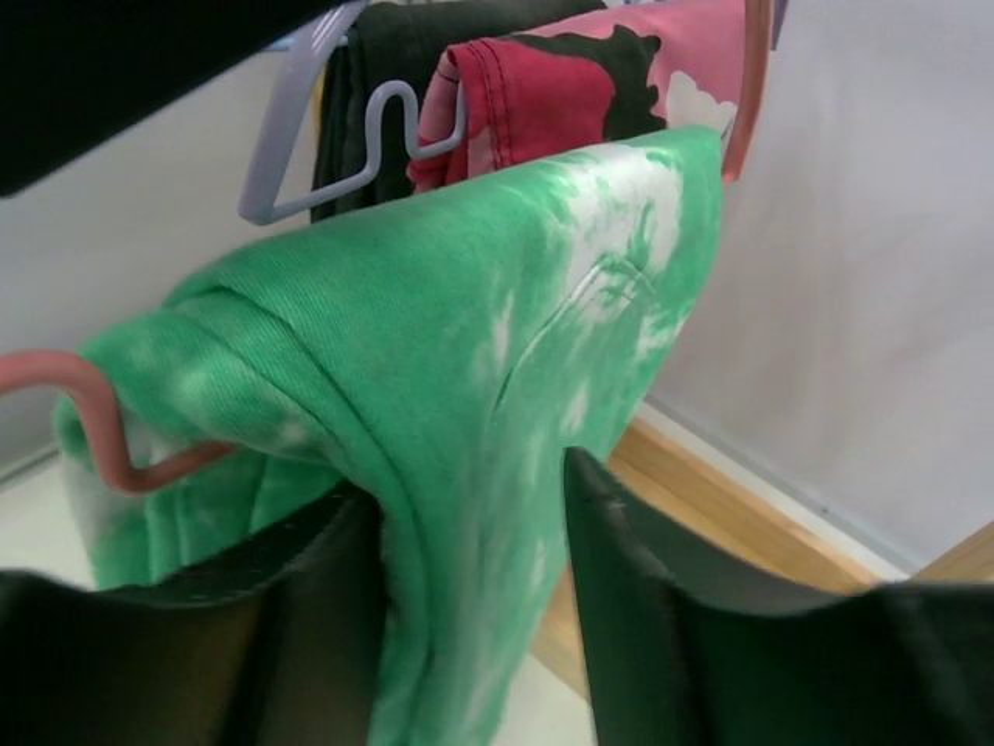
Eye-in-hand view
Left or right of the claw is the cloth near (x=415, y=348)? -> Left
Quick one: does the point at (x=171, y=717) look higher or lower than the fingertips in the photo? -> Lower
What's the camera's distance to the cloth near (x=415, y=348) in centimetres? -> Approx. 12.1 cm
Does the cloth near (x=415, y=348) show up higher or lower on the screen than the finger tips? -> Higher
